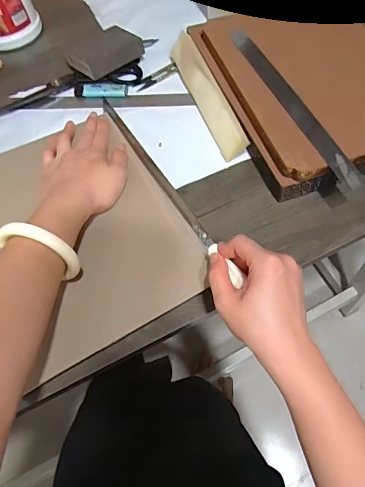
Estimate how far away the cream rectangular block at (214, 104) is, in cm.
55.1
